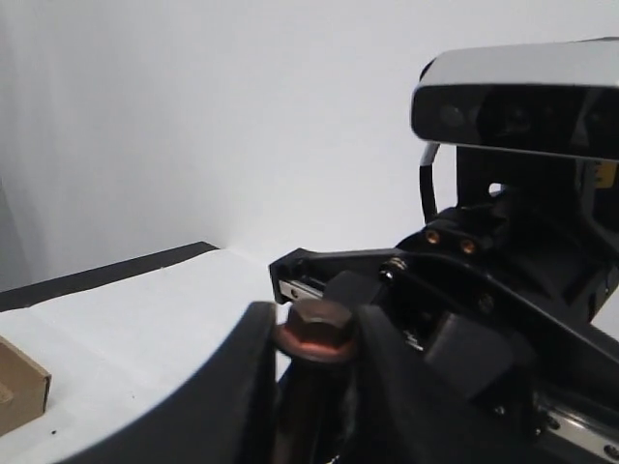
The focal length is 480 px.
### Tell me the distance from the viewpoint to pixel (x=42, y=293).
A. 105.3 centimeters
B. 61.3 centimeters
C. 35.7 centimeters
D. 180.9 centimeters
B

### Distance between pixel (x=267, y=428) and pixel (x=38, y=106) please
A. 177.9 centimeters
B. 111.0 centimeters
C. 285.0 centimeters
B

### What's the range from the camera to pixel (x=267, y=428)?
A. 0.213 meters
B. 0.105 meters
B

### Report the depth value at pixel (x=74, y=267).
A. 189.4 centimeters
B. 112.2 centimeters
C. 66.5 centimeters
B

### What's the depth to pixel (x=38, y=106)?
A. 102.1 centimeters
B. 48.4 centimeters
A

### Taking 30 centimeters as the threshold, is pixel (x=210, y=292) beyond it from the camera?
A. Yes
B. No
A

